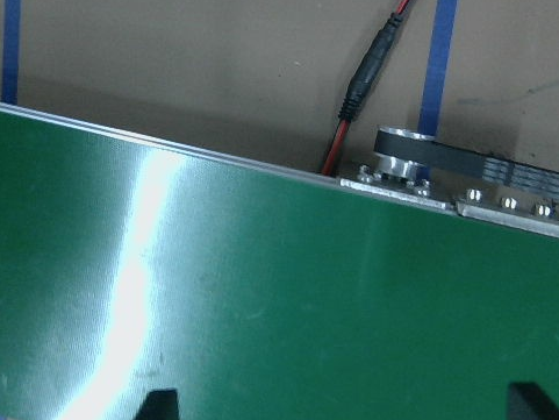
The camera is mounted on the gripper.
- Is the spot at (174, 419) more remote from the camera than the spot at (413, 161)?
- no
- Is the spot at (151, 58) more remote from the camera than the spot at (420, 258)?
- yes
- Can you measure the spot at (178, 299) to the spot at (174, 419)? (Unit: millimetres) Tell me briefly.
- Straight line: 112 mm.
- So is the spot at (278, 407) further from the camera than 500 mm, would you say?
- no
- How far is the spot at (413, 161) from the spot at (278, 407)? (Unit: millimetres) Tell me briefly.
- The distance is about 129 mm.
- Report the depth value at the spot at (367, 95). (Unit: millimetres) Tell me briefly.
- The spot at (367, 95) sits about 287 mm away.
